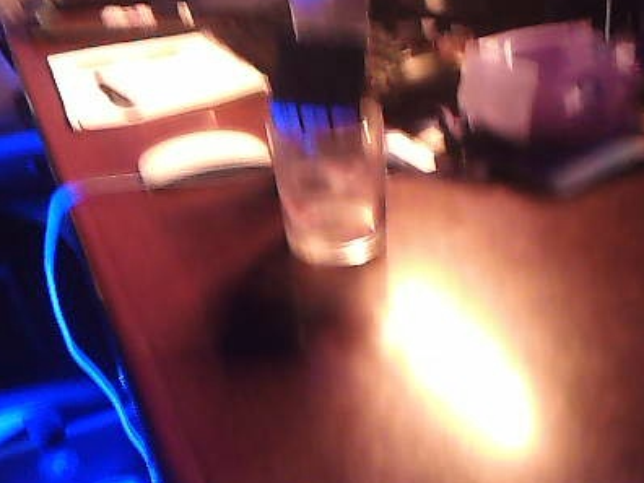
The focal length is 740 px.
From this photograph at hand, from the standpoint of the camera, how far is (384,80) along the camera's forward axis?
2.546 ft

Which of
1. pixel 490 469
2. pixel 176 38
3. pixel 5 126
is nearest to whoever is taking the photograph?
pixel 490 469

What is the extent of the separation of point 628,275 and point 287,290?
21.9 cm

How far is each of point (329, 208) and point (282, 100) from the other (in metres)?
0.08

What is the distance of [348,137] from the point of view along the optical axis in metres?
0.48

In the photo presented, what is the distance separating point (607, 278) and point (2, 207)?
1.11 metres

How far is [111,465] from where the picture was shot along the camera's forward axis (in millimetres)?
1317

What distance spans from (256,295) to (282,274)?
1.13 inches

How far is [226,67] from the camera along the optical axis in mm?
951

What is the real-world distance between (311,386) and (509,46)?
14.79 inches

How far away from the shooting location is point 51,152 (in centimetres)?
75.3

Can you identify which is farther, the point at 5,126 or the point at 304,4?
the point at 5,126

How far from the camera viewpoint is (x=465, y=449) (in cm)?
33.6

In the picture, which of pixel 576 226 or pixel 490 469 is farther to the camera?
pixel 576 226

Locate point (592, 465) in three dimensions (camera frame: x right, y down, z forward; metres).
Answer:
(0.121, 0.100, 0.317)

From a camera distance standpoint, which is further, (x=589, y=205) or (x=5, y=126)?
(x=5, y=126)

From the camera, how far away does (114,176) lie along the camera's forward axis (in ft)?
2.24

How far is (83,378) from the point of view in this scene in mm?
863

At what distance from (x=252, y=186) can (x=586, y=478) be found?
0.40m

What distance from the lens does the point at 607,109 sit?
62.7cm

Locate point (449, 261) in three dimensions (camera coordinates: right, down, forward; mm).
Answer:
(86, 13, 495)

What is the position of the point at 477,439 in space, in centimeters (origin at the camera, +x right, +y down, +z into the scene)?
(7.3, 9.4, 34.0)

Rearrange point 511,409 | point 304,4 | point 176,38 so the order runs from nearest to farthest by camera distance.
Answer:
point 511,409, point 304,4, point 176,38
